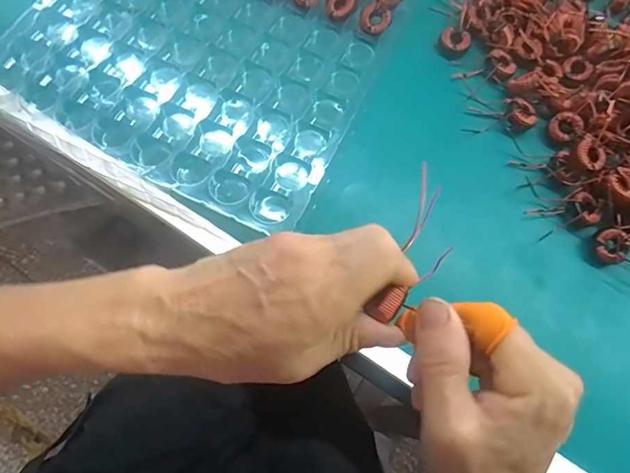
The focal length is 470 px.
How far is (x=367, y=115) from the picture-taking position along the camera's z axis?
15.46 inches

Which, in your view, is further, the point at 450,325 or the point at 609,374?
the point at 609,374

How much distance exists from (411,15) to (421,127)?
0.376 feet

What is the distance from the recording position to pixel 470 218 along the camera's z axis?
14.58 inches

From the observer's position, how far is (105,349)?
0.732 feet

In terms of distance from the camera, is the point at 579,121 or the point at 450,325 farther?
the point at 579,121

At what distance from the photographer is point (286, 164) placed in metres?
0.37

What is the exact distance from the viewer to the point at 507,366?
0.678 ft

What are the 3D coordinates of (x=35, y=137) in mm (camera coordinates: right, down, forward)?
(-221, -78, 374)

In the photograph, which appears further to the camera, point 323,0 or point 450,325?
point 323,0

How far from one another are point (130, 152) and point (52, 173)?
21.05 inches

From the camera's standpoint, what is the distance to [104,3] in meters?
0.42

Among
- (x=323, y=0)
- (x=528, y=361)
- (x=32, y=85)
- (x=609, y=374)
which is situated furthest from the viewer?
(x=323, y=0)

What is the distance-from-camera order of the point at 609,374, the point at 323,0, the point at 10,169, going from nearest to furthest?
the point at 609,374 < the point at 323,0 < the point at 10,169

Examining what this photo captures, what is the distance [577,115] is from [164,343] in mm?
363

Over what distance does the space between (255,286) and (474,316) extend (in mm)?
103

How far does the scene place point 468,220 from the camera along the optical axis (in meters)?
0.37

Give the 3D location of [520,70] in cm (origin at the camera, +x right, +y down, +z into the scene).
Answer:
(18.2, -14.8, 41.2)

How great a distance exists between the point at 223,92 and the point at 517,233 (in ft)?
0.86

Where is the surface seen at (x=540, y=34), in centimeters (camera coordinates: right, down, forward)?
(20.3, -18.2, 41.7)

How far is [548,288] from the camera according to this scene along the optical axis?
0.36 meters

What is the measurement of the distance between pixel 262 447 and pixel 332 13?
1.262 ft

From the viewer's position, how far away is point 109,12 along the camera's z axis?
41.6 centimetres
